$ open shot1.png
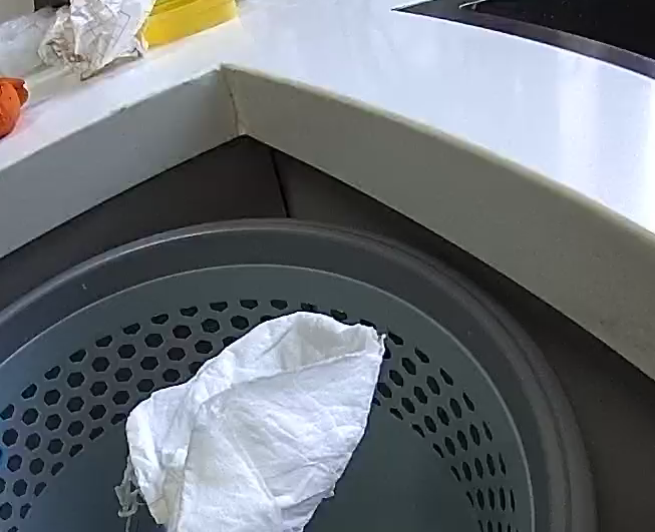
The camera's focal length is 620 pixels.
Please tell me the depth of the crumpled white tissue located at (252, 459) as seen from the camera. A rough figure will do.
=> ~10 cm
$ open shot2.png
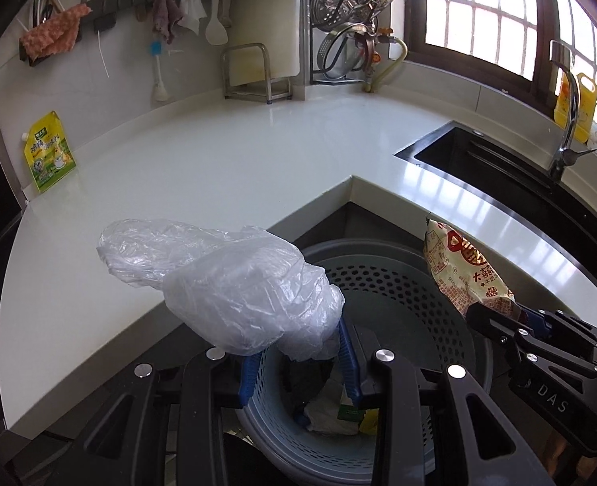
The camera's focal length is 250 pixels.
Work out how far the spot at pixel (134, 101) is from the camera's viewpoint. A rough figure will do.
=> ~46 cm
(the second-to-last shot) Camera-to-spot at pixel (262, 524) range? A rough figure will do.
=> ~10 cm
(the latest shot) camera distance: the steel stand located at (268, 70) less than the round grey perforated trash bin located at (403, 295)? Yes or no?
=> No
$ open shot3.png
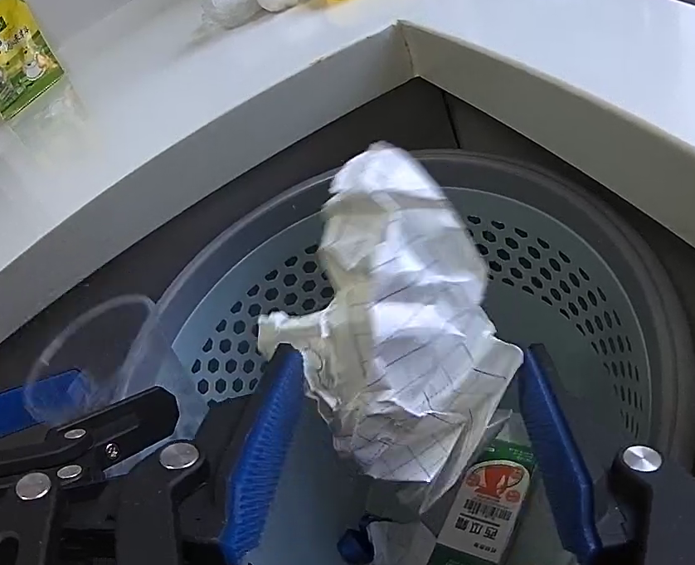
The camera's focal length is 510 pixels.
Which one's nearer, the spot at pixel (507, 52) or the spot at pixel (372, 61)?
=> The spot at pixel (507, 52)
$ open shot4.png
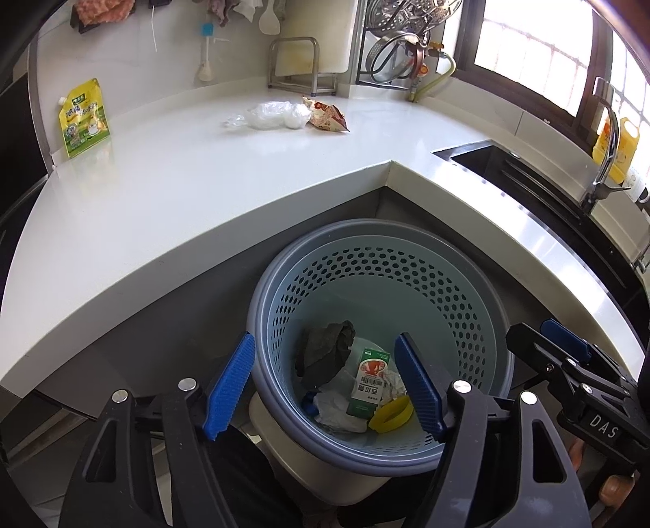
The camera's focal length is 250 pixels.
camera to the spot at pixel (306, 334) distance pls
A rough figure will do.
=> ~35 cm
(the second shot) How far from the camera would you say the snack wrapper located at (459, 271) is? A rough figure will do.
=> ~15 cm
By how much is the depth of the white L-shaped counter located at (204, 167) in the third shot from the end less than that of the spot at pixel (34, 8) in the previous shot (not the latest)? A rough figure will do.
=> 30 cm
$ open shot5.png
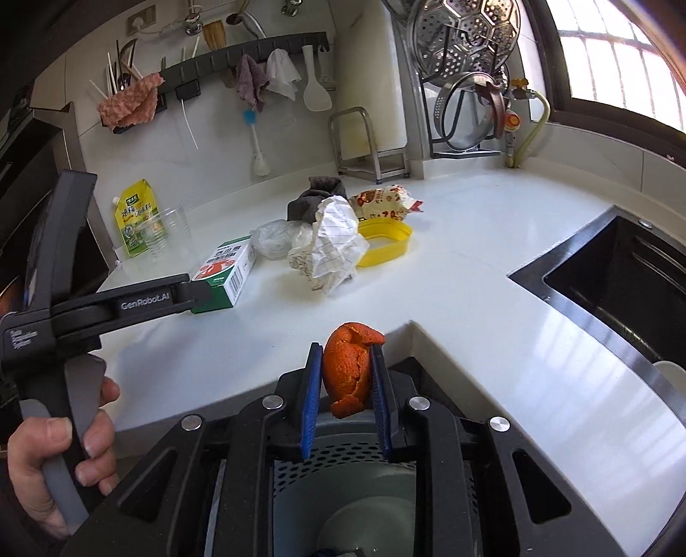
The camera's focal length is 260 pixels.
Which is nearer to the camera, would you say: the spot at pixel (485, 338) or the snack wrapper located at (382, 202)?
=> The spot at pixel (485, 338)
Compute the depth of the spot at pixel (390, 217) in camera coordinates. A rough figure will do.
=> ~28 cm
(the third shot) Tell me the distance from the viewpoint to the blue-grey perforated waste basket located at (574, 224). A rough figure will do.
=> ~21 cm
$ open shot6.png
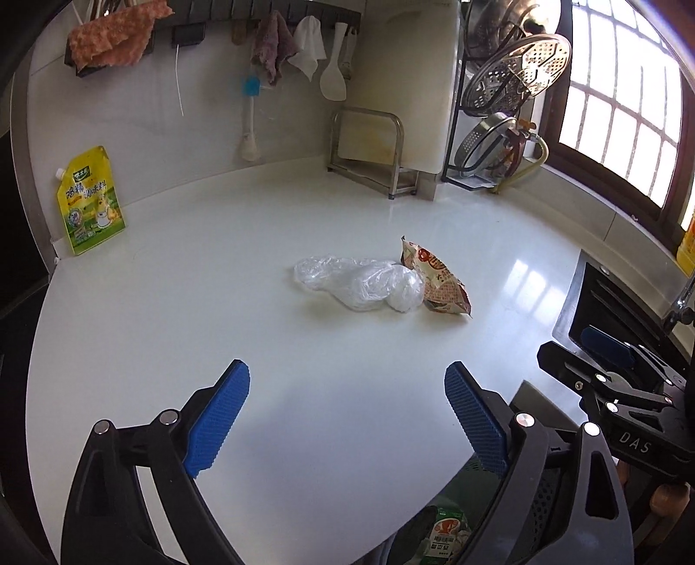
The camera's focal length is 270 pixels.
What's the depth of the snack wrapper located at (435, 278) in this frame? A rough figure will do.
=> ~27 cm
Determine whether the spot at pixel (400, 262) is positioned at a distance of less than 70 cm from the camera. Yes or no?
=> Yes
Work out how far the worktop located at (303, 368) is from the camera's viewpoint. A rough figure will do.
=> ~21 cm
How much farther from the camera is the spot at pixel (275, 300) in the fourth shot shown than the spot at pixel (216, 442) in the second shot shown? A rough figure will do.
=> 19 cm
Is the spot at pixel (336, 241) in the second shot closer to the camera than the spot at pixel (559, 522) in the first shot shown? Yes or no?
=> No
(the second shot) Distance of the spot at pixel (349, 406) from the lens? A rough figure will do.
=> ~34 cm
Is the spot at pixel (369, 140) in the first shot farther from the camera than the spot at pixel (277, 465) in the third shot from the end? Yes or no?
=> No
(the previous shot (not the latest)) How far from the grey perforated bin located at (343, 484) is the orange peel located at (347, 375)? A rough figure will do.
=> ~24 cm
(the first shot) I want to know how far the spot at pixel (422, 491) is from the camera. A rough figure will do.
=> ~28 cm
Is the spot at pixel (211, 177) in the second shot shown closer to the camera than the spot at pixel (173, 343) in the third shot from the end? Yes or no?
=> No
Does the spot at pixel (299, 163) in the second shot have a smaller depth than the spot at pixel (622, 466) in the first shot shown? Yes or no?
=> No
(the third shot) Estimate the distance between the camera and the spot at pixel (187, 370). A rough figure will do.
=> ~28 cm
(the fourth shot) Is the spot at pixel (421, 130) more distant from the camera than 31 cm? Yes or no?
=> Yes
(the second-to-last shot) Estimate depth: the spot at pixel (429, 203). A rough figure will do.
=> ~36 cm
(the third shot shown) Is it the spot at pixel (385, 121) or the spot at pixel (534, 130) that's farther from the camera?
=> The spot at pixel (385, 121)
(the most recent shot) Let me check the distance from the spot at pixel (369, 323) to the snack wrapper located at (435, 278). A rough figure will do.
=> ~9 cm
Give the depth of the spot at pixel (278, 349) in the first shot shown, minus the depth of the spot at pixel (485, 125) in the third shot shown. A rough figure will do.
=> -14 cm
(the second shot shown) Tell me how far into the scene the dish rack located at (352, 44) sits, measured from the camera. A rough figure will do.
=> ~46 cm
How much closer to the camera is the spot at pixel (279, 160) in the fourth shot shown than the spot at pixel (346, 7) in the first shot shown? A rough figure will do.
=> 8 cm
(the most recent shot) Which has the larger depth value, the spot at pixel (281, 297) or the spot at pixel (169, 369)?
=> The spot at pixel (281, 297)
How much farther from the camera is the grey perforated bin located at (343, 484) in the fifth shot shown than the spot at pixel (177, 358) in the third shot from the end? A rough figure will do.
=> 3 cm
